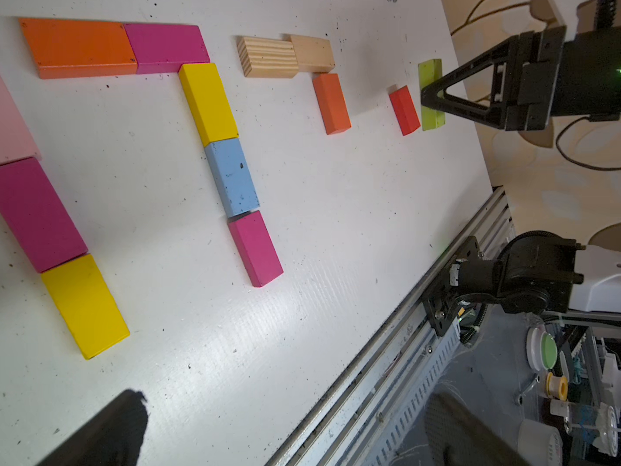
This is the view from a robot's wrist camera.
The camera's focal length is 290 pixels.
Which one's nearer, the point at (x=127, y=69) or the point at (x=595, y=267)?
It looks like the point at (x=127, y=69) is nearer.

Which one's nearer, the point at (x=354, y=376) or the point at (x=519, y=362)?
It looks like the point at (x=354, y=376) is nearer.

Which one's nearer, the point at (x=319, y=248) or the point at (x=497, y=237)?
It looks like the point at (x=319, y=248) is nearer.

